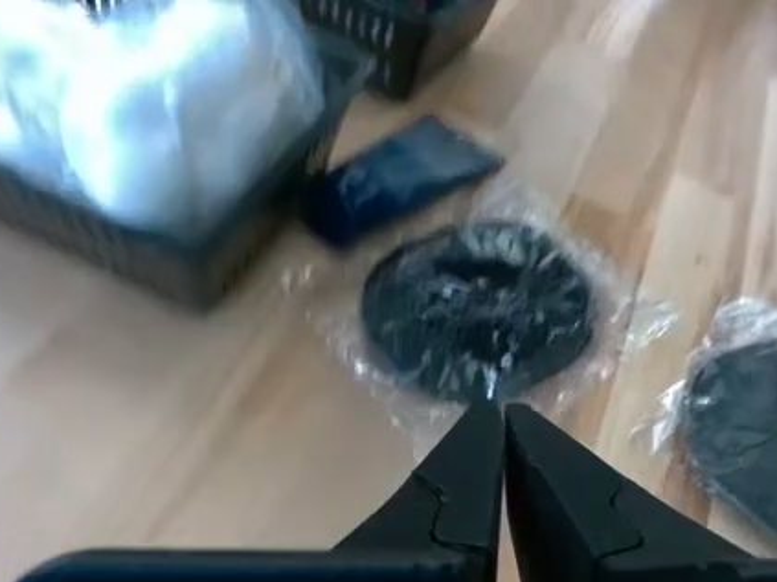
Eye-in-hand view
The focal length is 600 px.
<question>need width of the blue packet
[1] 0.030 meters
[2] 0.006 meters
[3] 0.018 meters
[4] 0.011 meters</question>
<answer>[1] 0.030 meters</answer>
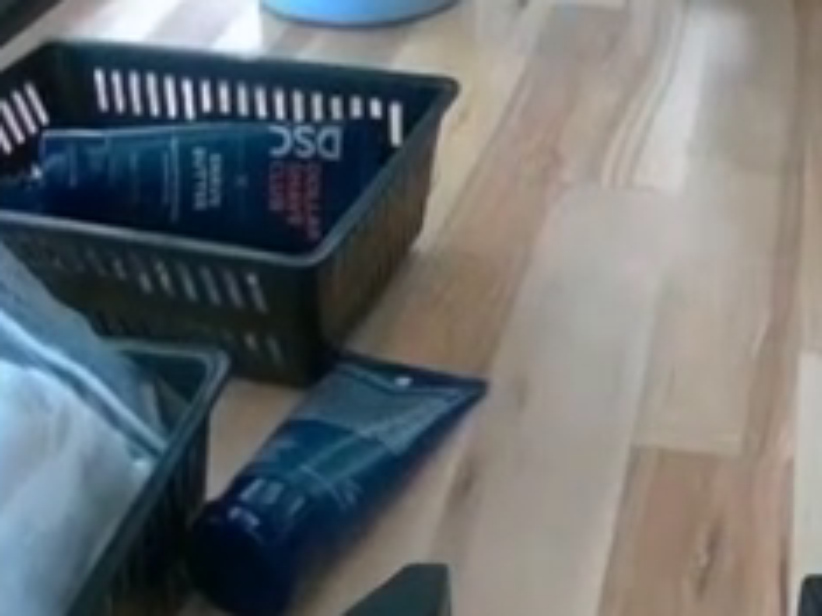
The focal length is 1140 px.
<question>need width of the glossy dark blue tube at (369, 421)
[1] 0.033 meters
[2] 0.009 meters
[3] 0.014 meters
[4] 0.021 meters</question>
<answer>[1] 0.033 meters</answer>
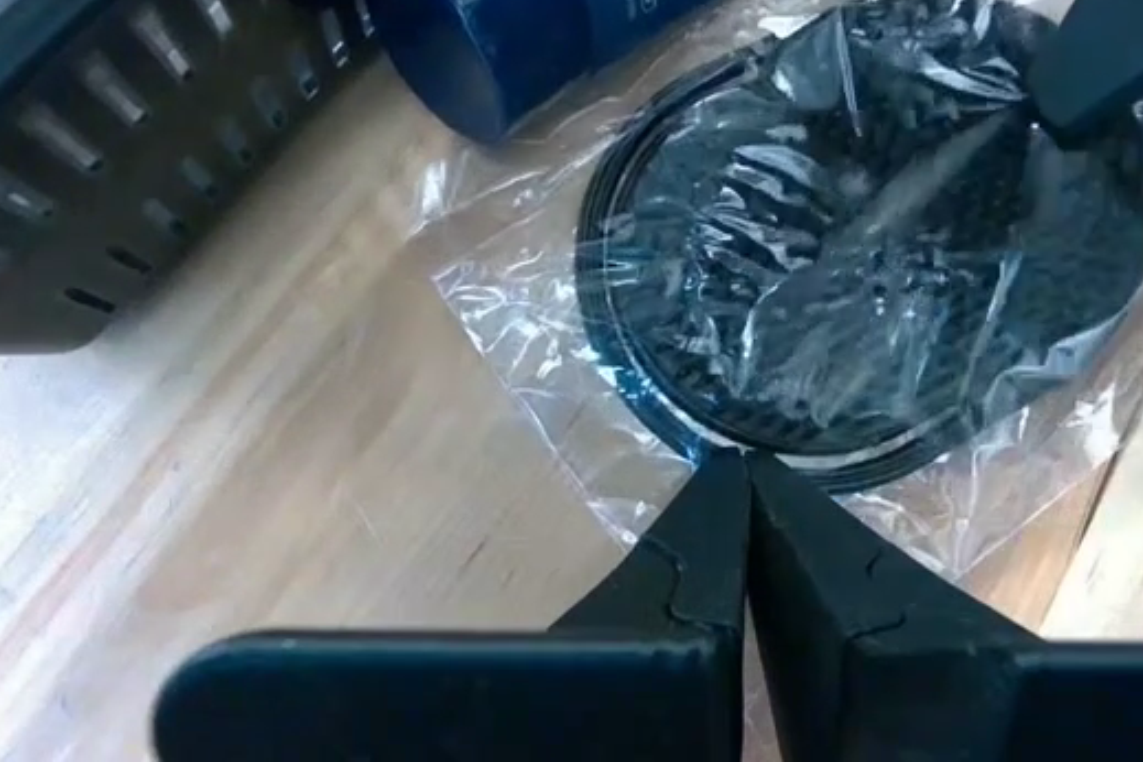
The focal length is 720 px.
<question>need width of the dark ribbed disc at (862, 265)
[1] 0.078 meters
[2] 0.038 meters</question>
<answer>[1] 0.078 meters</answer>
